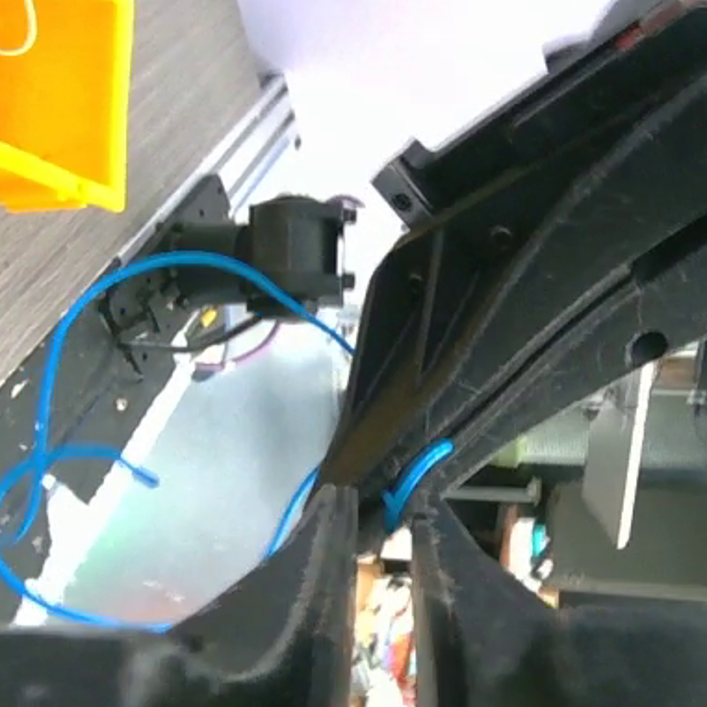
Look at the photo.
The yellow bin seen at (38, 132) lies at roughly 15.3 inches from the camera.
To line the gripper up with the yellow bin, it needs to move 7.4 inches to the left.
